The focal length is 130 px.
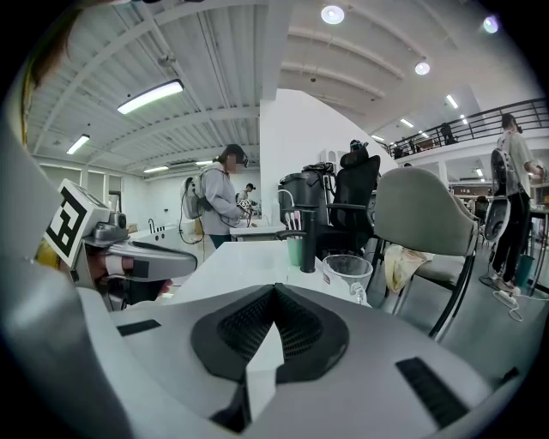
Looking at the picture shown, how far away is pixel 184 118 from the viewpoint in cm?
187.9

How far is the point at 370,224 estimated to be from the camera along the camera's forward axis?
75.8cm

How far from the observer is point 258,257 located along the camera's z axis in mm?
487

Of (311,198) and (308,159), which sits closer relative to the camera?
(311,198)

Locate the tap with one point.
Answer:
(308, 240)

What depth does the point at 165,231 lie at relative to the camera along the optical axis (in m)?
2.31

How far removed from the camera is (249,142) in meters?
3.51

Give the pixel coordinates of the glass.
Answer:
(346, 273)

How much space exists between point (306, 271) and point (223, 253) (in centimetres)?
34.8

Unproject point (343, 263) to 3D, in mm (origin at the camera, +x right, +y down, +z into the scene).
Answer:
(123, 81, 212)

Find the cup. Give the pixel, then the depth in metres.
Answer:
(294, 250), 0.388 metres

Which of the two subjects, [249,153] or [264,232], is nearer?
[264,232]

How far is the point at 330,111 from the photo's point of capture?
8.408 ft

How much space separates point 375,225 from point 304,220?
1.354 feet

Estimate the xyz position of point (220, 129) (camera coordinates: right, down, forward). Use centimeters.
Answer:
(-134.3, -216.3, 262.7)

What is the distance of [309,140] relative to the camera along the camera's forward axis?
8.499 ft

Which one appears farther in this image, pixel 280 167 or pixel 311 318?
pixel 280 167

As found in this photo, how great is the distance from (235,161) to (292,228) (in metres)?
0.95

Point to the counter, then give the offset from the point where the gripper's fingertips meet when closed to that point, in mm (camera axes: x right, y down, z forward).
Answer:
(240, 266), offset (-111, 106, 307)

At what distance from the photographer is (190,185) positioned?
1009 millimetres

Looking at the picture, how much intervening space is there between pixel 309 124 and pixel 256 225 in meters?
2.78
